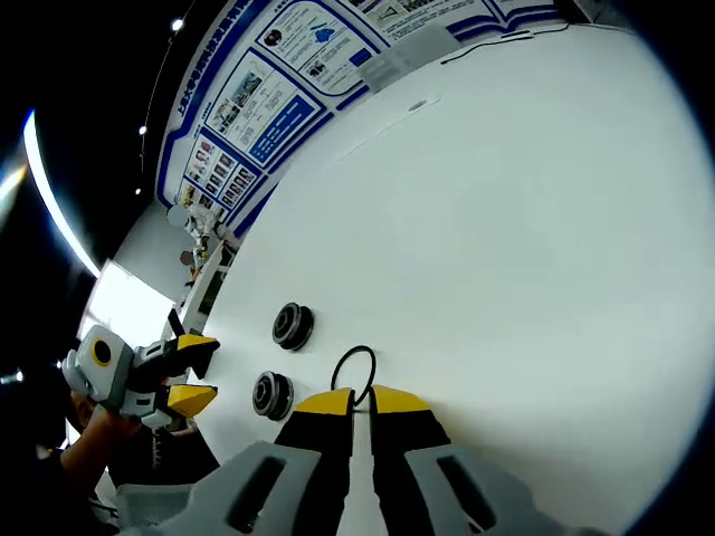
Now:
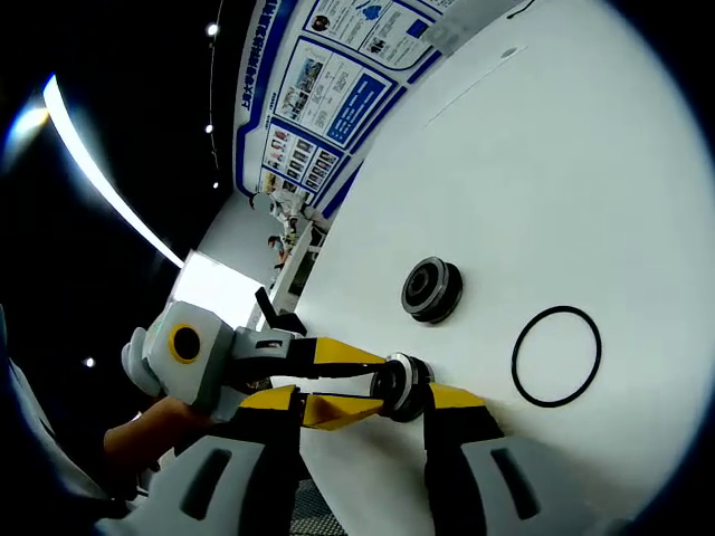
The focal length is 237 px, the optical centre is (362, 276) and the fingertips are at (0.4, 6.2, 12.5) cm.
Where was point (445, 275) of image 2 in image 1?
[298, 316]
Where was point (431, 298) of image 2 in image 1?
[288, 333]
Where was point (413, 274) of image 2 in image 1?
[279, 314]
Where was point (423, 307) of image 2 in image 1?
[284, 339]
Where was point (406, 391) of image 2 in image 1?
[272, 398]
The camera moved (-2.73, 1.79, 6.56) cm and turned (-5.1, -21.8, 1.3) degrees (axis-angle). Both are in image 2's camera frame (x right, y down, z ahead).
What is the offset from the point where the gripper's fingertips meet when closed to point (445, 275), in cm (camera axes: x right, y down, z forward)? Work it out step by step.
In image 1: (298, 316)
Lens distortion: too large to triangulate
Depth by eye: about 13.8 cm
Right of the camera: about 5.0 cm
Down from the camera: about -0.1 cm
Offset = (right, down, depth) - fingertips = (5.0, -0.1, 13.8) - (0.4, 6.2, 12.5) = (4.6, -6.3, 1.3) cm
Between the fingers? no
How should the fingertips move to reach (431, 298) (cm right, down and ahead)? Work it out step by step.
In image 1: (288, 333)
Lens distortion: too large to triangulate
Depth by eye: about 13.6 cm
Right of the camera = (x - centre x) * depth / focal length = (431 - 362) * 13.6 / 237 = 4.0 cm
Down from the camera = (y - centre y) * depth / focal length = (298 - 276) * 13.6 / 237 = 1.3 cm
Offset = (right, down, depth) - fingertips = (4.0, 1.3, 13.6) - (0.4, 6.2, 12.5) = (3.6, -4.9, 1.1) cm
Between the fingers? no
